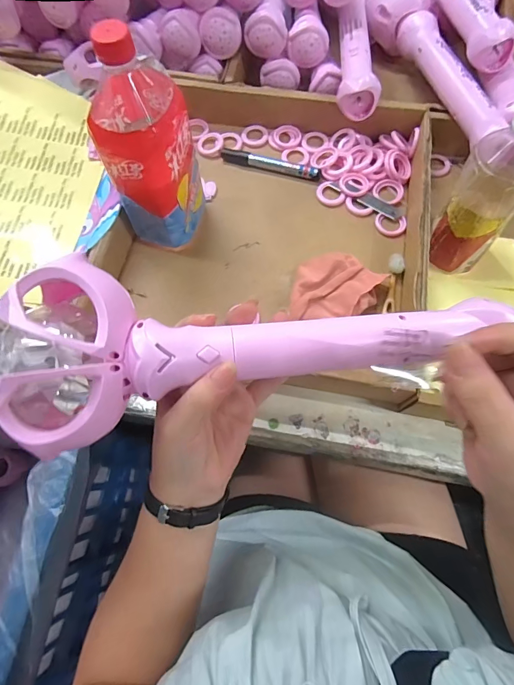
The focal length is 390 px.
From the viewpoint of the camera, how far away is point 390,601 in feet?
1.121

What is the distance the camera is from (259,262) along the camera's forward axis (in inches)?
18.63

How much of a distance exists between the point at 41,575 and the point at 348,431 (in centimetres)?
31.6

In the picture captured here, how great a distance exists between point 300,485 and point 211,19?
613 mm

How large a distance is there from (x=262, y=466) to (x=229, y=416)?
0.941 feet

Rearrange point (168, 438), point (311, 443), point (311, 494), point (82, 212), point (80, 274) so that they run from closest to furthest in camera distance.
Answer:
point (80, 274) → point (168, 438) → point (311, 443) → point (82, 212) → point (311, 494)

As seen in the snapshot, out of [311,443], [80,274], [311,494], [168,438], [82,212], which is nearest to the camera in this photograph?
[80,274]

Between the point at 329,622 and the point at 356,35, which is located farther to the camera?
the point at 356,35

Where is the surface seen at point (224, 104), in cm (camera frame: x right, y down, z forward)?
(-4.5, -32.6, 53.7)

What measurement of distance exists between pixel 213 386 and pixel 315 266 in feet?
0.828

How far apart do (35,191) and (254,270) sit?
277 millimetres

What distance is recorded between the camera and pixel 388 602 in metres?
0.339

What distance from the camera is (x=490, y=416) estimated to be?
0.651 ft

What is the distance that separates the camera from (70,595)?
0.482 m

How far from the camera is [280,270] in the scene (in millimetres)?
468

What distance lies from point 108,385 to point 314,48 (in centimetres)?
52.8

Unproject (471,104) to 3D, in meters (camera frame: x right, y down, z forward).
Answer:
(0.247, -0.275, 0.452)

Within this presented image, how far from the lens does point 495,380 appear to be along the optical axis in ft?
0.658

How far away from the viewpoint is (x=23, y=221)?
0.445 m

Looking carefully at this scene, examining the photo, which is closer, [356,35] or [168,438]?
[168,438]

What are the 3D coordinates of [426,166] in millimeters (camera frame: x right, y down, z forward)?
(197, -205, 456)

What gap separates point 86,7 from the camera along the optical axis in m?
0.494

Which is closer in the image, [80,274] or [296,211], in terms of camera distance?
[80,274]
